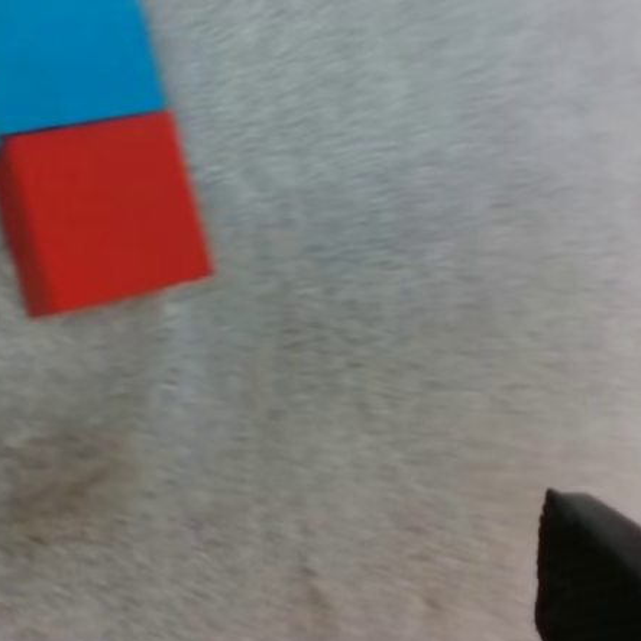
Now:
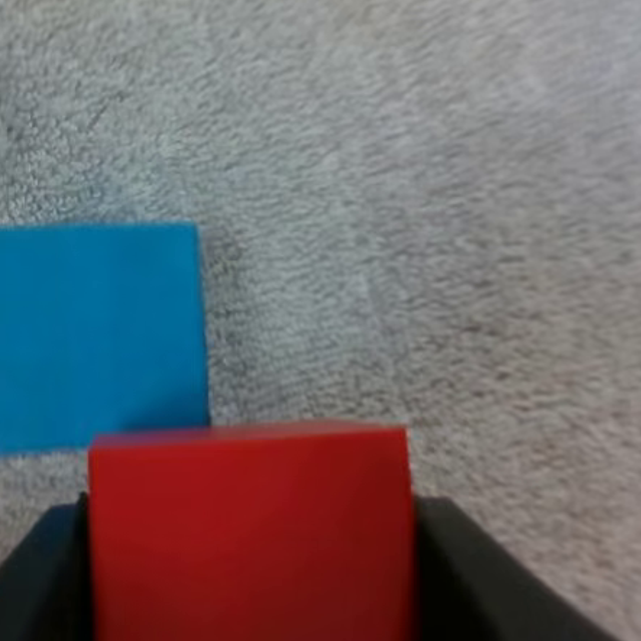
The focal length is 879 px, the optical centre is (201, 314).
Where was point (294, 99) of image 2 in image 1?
out of view
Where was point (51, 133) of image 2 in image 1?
out of view
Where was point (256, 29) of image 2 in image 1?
out of view
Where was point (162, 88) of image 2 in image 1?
out of view
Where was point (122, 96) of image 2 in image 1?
out of view
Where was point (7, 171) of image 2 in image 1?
out of view
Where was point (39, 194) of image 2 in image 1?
out of view
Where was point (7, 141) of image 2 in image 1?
out of view
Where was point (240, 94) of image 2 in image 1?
out of view
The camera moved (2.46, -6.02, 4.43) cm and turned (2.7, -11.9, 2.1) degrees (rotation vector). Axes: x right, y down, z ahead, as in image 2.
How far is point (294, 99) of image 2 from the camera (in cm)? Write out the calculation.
In image 1: out of view, so can't triangulate
Estimated depth: about 19.2 cm
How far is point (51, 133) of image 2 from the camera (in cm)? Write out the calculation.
In image 1: out of view, so can't triangulate
Estimated depth: about 18.4 cm
